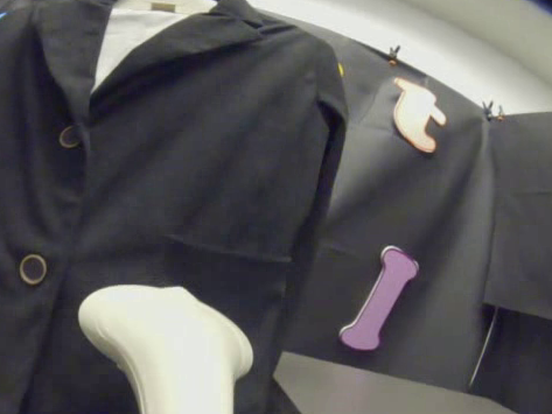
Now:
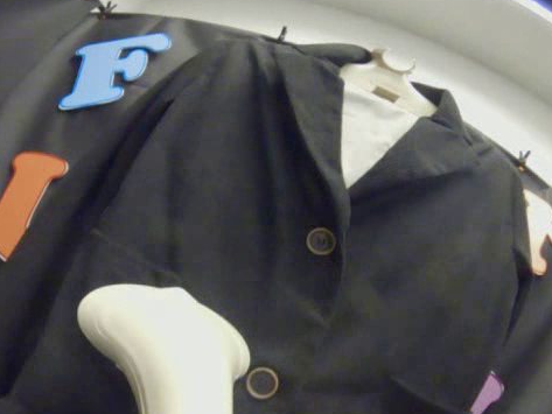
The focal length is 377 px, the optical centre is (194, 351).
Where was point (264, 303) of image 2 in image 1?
[27, 200]
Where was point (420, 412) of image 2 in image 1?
[215, 266]
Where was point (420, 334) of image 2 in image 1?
[192, 190]
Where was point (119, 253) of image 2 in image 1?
out of view
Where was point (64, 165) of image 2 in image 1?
out of view
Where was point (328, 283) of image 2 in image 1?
[78, 169]
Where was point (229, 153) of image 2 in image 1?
out of view
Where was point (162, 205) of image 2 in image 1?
out of view
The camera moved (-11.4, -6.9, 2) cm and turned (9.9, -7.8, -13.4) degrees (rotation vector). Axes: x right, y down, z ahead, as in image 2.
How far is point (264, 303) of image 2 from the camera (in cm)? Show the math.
Match in image 1: (27, 200)
Lens distortion: too large to triangulate
Depth by eye ≈ 25.7 cm
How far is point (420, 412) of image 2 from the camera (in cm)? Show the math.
Match in image 1: (215, 266)
Lens distortion: too large to triangulate
Depth by eye ≈ 25.3 cm
